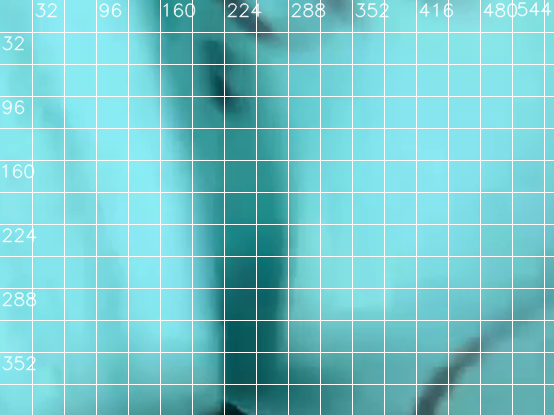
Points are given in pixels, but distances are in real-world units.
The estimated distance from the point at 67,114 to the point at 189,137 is 1.5 centimetres.
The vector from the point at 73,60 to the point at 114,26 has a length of 0.7 centimetres.
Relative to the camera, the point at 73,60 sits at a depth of 9.9 centimetres.
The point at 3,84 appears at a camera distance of 10.0 centimetres.
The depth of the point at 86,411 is 11.6 centimetres.
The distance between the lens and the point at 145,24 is 9.8 centimetres.
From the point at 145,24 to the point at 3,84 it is 1.9 centimetres.
